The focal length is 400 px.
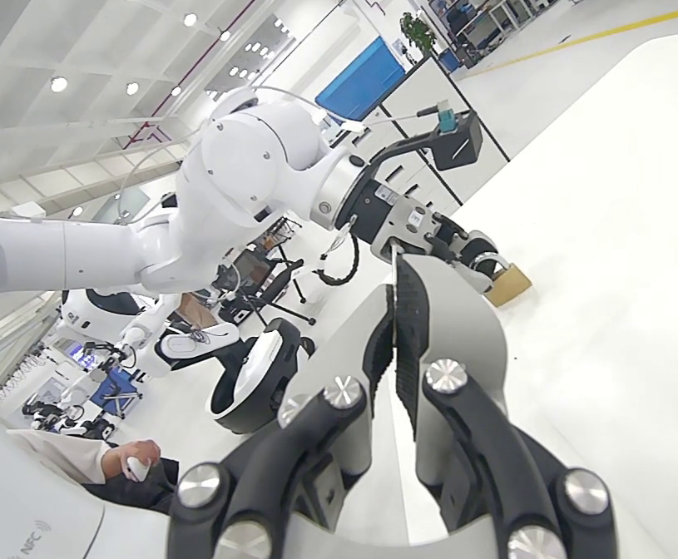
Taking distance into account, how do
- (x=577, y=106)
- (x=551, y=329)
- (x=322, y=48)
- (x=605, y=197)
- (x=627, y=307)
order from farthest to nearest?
1. (x=322, y=48)
2. (x=577, y=106)
3. (x=605, y=197)
4. (x=551, y=329)
5. (x=627, y=307)

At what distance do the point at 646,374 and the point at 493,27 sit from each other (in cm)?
644.8

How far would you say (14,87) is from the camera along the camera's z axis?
412.7cm

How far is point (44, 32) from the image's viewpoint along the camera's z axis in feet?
12.689

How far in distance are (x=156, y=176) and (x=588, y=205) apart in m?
6.645

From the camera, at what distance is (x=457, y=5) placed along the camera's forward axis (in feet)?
16.354

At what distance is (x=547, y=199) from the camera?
0.467m

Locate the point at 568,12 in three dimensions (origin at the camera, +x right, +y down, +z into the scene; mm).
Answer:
(2791, -3238, 4379)

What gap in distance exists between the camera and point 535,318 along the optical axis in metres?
0.345

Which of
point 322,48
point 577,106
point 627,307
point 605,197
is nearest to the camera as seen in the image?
point 627,307

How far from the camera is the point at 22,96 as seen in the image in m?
4.333

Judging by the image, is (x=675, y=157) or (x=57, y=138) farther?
(x=57, y=138)

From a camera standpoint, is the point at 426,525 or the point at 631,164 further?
the point at 631,164

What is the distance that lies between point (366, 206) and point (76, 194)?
6.327 meters

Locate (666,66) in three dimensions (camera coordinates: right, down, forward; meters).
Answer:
(0.421, -0.275, 0.447)

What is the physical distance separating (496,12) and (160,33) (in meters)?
4.501

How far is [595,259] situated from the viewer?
0.333 meters

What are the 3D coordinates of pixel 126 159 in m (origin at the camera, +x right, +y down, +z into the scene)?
(-3.179, -1.860, 6.319)

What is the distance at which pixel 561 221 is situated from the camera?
416mm

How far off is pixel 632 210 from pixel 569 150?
21.3 cm

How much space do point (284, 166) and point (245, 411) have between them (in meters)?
1.898

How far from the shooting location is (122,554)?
334mm

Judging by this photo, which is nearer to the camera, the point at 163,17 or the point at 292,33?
the point at 163,17
